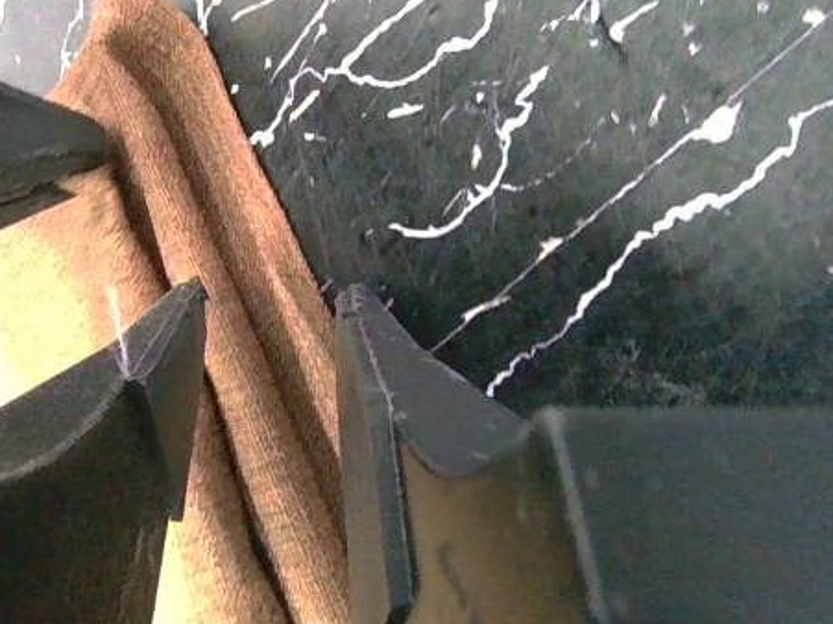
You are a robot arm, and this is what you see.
> from the fingertips, is the cloth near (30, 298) under 30 cm away
(Y/N)
Y
